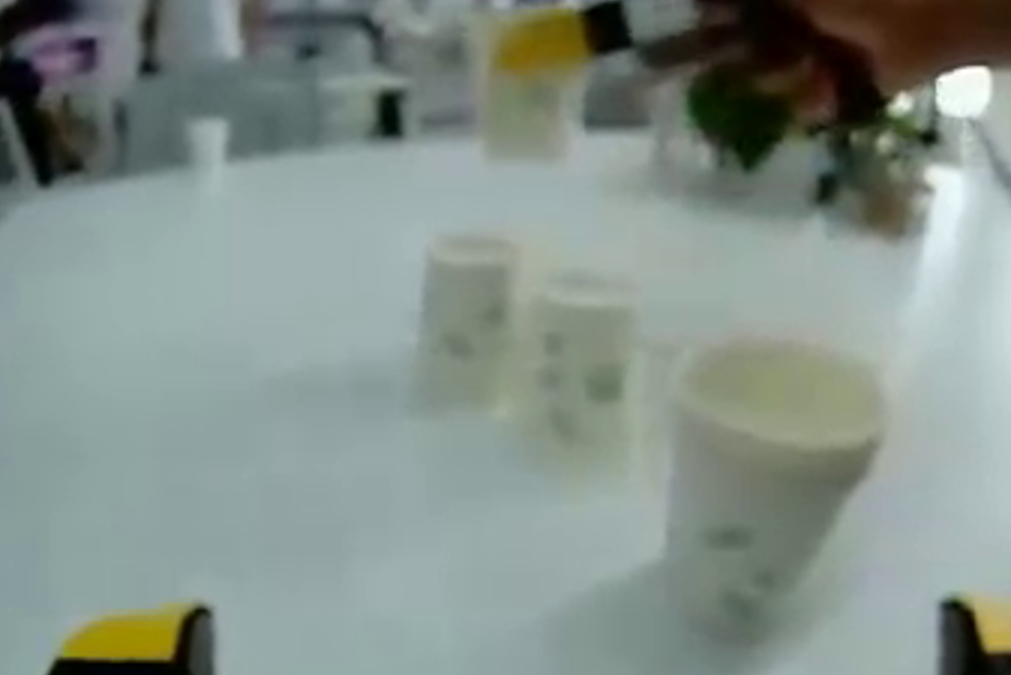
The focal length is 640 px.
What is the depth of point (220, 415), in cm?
32.9
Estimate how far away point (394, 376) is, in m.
0.39
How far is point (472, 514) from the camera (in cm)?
28.1
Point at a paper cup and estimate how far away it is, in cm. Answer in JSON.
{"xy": [586, 313], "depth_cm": 29.9}
